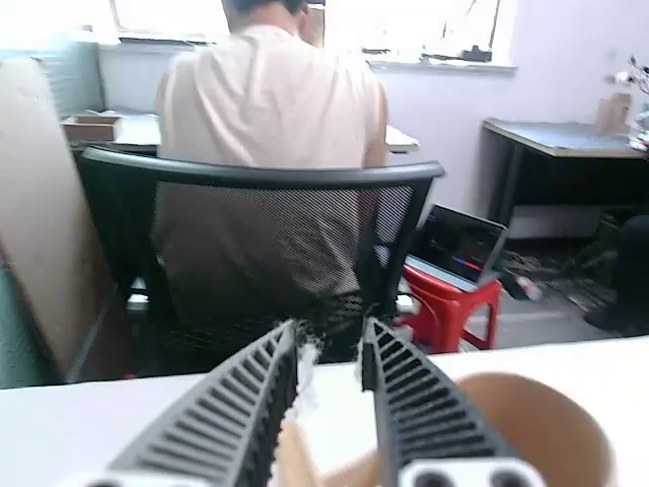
How far back from the lens is point <640, 305>?
A: 0.43 metres
B: 3.56 metres
C: 0.87 metres
D: 1.76 metres
D
Which one is more distant from the lens: the red stool at <451, 305> or the office chair at <255, 255>?
A: the red stool
B: the office chair
A
Point <449, 334> and point <456, 200>: which one is nearer to the camera?
A: point <449, 334>
B: point <456, 200>
A
